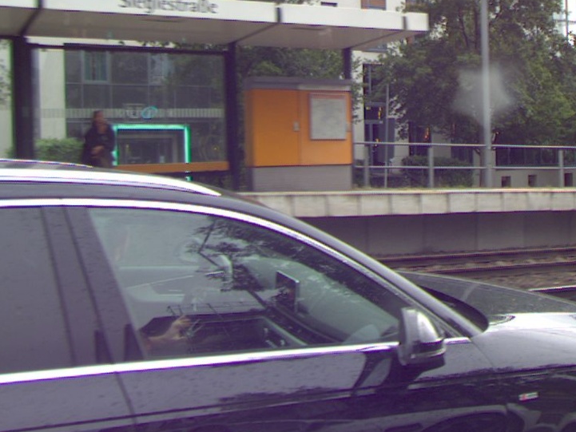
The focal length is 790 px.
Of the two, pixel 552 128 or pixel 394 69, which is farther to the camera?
pixel 552 128

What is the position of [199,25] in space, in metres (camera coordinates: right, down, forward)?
(-1.44, -3.01, 12.86)

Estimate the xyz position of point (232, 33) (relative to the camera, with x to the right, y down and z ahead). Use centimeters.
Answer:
(-96, -310, 1380)

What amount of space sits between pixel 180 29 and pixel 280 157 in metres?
2.86

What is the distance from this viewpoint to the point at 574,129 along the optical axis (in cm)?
4170

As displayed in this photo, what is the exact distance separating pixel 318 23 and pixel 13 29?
4.89 m

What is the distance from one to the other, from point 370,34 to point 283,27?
2.07 meters

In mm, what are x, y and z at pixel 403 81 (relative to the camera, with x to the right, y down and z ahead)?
(4210, -4636, 27846)

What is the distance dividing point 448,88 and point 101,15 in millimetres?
20616

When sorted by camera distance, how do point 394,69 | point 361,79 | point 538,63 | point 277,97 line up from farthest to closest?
point 538,63 → point 361,79 → point 394,69 → point 277,97

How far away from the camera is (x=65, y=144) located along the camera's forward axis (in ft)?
96.0

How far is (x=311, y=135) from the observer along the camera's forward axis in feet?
48.4

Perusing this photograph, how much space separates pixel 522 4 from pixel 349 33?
1660cm

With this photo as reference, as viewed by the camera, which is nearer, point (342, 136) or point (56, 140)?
point (342, 136)

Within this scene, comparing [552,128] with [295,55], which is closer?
[295,55]

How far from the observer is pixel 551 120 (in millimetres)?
38040

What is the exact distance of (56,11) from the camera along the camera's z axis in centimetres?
1146

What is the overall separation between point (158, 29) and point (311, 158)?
3.63 meters

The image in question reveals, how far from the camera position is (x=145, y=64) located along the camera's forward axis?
1355 inches

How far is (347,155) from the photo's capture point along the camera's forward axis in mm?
15182

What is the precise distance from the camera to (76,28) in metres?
13.0

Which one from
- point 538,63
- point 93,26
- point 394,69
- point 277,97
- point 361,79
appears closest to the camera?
point 93,26

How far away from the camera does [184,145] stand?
110 feet
